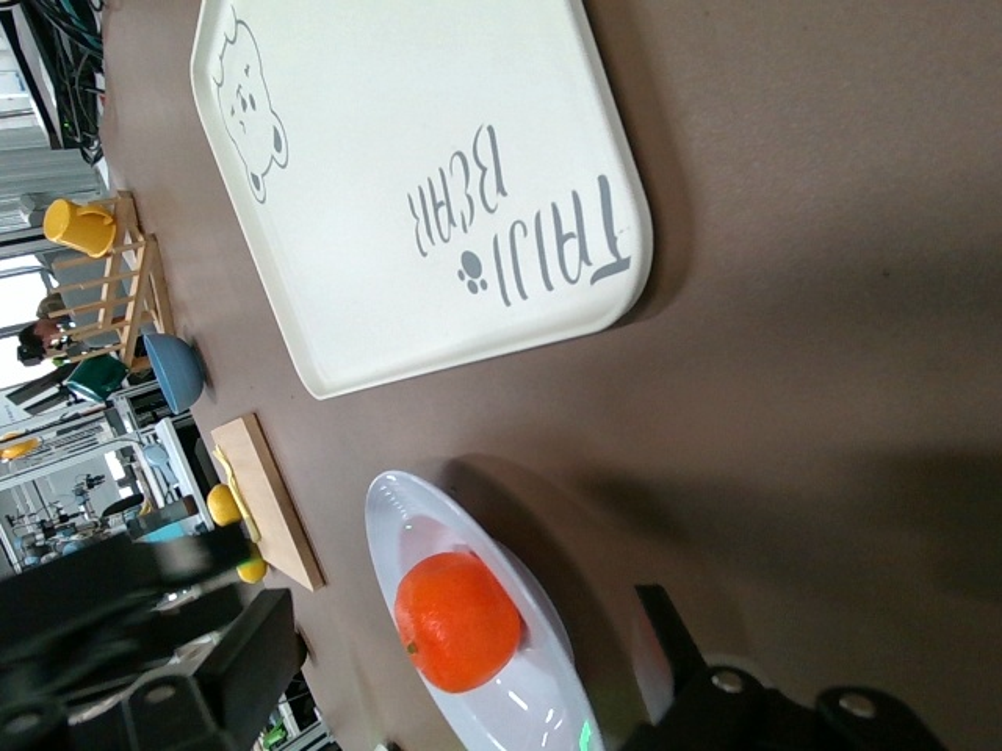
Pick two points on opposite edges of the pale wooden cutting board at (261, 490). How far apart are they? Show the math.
Actual span: about 23.7 cm
Edge pixels: (233, 422), (300, 583)
Span in the image = sqrt((300 - 233)^2 + (583 - 422)^2) = 174 px
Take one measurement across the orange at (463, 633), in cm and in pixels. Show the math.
Actual span: about 7.2 cm
Edge pixels: (415, 567), (493, 674)
Span in the image = sqrt((493 - 415)^2 + (674 - 567)^2) = 132 px
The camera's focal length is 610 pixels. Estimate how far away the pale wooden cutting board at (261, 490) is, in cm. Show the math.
Distance from the camera = focal length * actual span / span in the image = 610 * 23.7 / 174 = 83.1 cm
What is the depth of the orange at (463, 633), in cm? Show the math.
Distance from the camera = focal length * actual span / span in the image = 610 * 7.2 / 132 = 33.3 cm
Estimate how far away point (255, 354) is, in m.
0.653
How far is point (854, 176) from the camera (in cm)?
13.9
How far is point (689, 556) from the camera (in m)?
0.225
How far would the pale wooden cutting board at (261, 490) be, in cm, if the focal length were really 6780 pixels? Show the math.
Distance from the camera = focal length * actual span / span in the image = 6780 * 23.7 / 174 = 923.5 cm
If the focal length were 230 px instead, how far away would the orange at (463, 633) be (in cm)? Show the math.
Distance from the camera = focal length * actual span / span in the image = 230 * 7.2 / 132 = 12.5 cm
